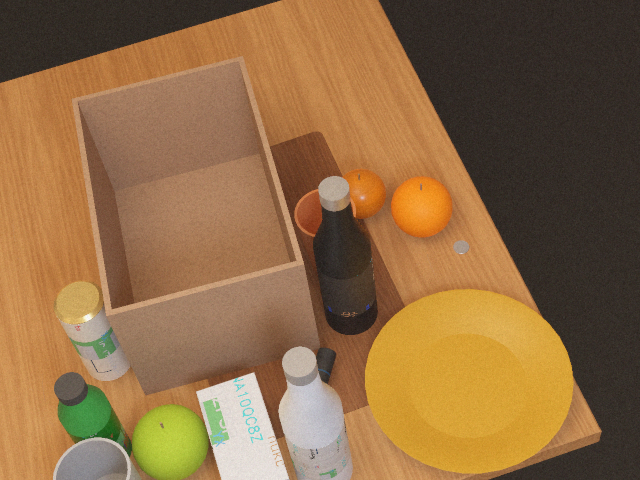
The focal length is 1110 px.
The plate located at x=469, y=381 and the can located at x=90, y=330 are sixteen inches apart.
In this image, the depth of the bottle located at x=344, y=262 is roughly forty-four inches.
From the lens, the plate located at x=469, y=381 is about forty-seven inches away.
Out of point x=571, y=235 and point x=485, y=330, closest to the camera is point x=485, y=330.
